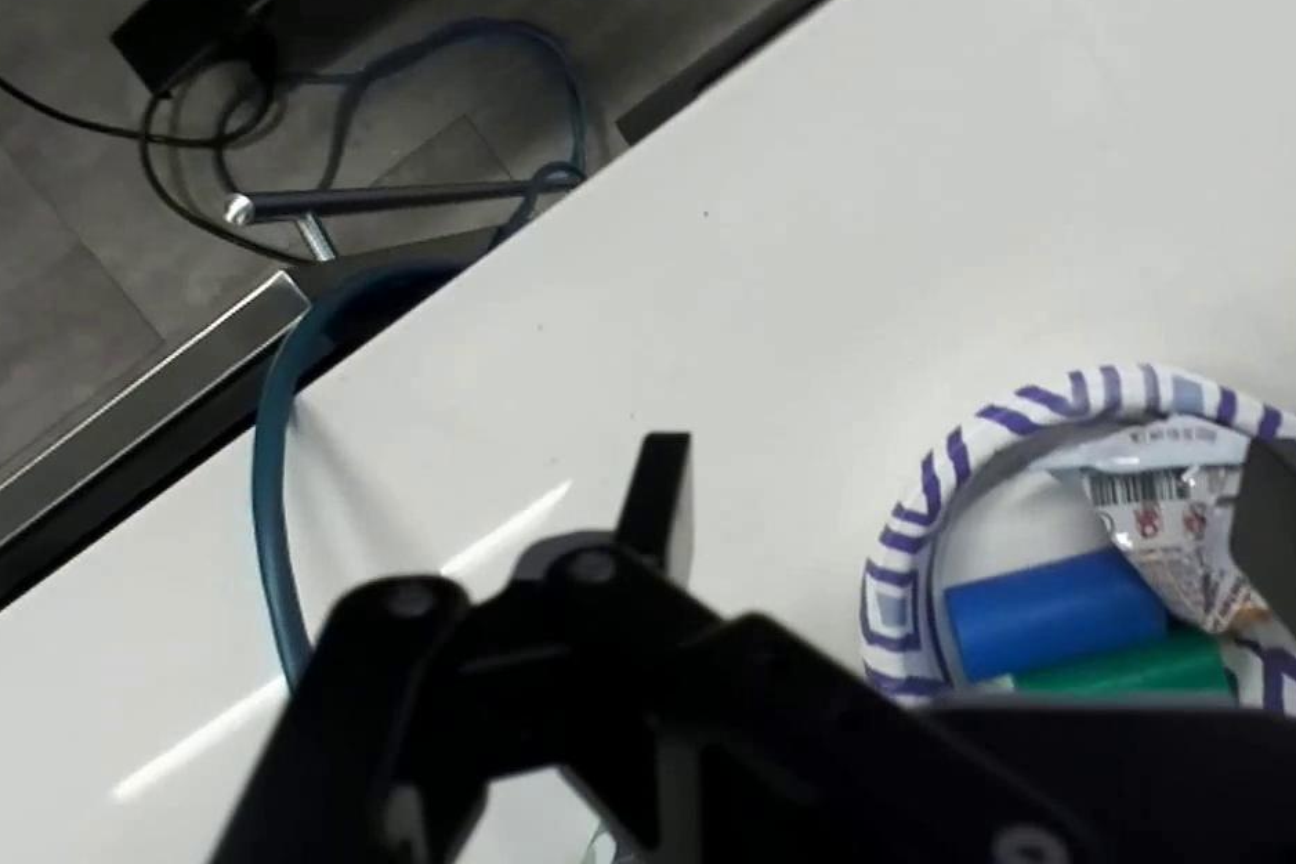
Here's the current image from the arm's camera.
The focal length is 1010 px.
If someone looks at this photo as it is, which side, right or left, should they search for the shiny sachet @ (1165, 531)? Right
Stitching this image onto the left end of a panorama, would the shiny sachet @ (1165, 531) sit nearer the stitch line than the far edge? Yes
